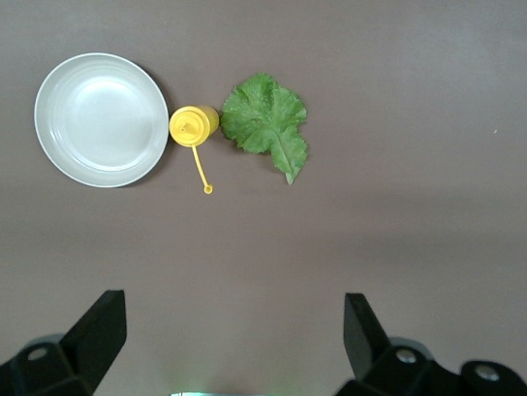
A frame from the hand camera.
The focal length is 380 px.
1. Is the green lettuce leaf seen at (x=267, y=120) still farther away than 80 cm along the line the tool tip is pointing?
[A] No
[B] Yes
[A]
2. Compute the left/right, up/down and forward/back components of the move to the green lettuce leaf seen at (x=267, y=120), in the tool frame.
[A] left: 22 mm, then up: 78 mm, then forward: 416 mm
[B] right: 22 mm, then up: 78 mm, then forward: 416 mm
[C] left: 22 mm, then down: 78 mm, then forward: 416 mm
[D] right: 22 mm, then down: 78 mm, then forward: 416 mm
[B]
